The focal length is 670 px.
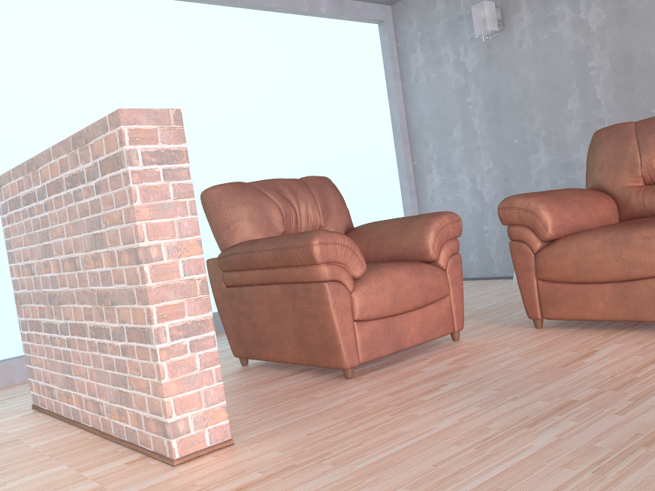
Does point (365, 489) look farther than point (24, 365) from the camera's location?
No

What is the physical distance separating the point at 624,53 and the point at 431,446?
360 centimetres

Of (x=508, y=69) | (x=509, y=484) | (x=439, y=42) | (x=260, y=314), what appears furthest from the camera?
(x=439, y=42)

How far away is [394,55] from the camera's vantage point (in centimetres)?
592

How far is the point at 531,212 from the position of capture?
10.2 feet

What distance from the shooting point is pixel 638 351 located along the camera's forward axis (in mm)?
2504

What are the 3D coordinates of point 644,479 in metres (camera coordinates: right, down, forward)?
(0.69, 0.51, 1.43)

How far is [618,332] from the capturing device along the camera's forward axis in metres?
2.86

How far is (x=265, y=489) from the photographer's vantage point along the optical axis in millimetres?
1682

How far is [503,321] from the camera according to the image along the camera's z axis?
351cm

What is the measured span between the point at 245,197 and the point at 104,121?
50.8 inches

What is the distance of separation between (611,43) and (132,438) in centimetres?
396

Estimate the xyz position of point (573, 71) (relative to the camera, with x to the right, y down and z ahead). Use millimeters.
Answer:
(1733, -1224, 4708)

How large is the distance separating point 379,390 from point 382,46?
417 cm

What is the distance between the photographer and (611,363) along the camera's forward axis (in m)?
2.39

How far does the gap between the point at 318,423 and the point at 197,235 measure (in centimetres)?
73

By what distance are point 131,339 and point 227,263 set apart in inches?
41.6

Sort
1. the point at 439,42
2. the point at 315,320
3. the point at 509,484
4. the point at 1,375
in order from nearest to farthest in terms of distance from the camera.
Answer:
1. the point at 509,484
2. the point at 315,320
3. the point at 1,375
4. the point at 439,42

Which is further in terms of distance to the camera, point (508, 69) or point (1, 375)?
point (508, 69)

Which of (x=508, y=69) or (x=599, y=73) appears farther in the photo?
(x=508, y=69)

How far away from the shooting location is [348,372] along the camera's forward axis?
2716mm

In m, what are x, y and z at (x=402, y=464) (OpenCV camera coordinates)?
(0.20, 0.57, 1.71)

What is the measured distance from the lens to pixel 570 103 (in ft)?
15.6
